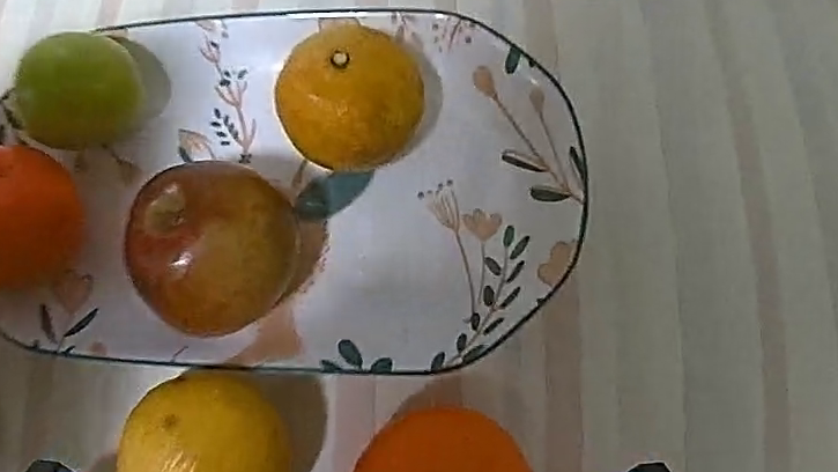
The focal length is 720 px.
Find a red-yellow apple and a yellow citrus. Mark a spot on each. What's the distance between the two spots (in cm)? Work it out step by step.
Red-yellow apple: pixel (213, 249), depth ≈ 23.9 cm
Yellow citrus: pixel (348, 93), depth ≈ 25.3 cm
Offset across the image ≈ 7.3 cm
Depth offset = 25.3 − 23.9 = 1.4 cm
Straight-line distance = √(offset across the image² + depth offset²) = √(7.3² + 1.4²) = 7.4 cm
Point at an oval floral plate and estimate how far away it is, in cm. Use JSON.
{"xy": [444, 252], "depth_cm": 28.5}
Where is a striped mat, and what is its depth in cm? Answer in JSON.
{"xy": [756, 183], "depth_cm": 28.4}
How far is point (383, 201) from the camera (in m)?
0.29
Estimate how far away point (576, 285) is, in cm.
28.3
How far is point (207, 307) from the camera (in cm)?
24.8
